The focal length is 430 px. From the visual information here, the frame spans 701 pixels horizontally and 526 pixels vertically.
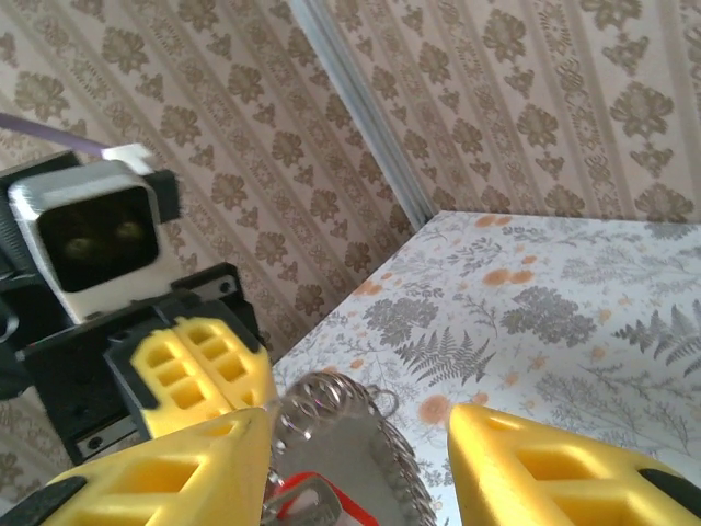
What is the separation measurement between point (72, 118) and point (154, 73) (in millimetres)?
146

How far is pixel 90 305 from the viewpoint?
0.18 m

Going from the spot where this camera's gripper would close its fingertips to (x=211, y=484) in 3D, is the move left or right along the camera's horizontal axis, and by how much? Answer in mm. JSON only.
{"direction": "left", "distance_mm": 22}

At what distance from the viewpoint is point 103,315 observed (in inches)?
7.39

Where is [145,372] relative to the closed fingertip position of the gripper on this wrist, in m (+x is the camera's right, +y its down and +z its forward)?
(-0.080, 0.006, 0.067)

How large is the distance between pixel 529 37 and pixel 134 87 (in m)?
0.60

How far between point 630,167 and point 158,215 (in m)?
0.59

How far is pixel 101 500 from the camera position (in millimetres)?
58

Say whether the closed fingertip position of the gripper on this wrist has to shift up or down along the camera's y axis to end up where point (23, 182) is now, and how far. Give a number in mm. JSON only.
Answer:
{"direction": "up", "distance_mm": 65}

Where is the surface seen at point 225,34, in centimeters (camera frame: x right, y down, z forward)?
(-22.5, -39.9, 74.3)

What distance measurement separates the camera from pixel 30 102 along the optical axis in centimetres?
62.3

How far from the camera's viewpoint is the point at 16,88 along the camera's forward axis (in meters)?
0.61

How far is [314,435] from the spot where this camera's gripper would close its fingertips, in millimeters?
89

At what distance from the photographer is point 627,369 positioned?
42.7cm

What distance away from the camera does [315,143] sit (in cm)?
85.5

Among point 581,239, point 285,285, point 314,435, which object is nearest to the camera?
point 314,435

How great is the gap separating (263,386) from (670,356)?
0.43m

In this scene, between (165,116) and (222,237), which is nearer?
(165,116)

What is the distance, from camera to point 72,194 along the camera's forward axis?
0.15 meters

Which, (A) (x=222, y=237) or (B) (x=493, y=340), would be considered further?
(A) (x=222, y=237)

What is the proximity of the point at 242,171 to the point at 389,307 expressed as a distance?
0.37 meters

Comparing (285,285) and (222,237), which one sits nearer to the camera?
(222,237)

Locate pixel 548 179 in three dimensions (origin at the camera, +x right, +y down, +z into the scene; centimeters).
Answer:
(30.5, -13.1, 66.8)

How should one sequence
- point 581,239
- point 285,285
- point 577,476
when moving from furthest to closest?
point 285,285 → point 581,239 → point 577,476

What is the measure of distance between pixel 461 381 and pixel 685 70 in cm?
41.6

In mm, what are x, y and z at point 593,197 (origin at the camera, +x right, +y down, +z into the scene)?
(354, -96, 627)

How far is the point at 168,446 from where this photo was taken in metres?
0.07
